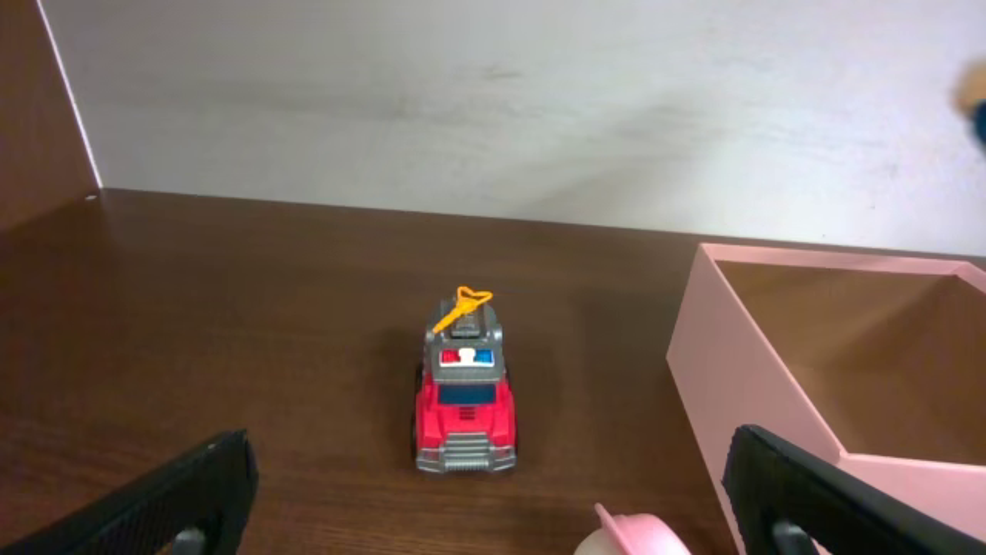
How far is the toy truck @ [464, 429] laterally from where the fingertips are in m?
Answer:
0.017 m to the left
Report the depth value at the toy truck @ [464, 429]. [m]
Answer:
0.278 m
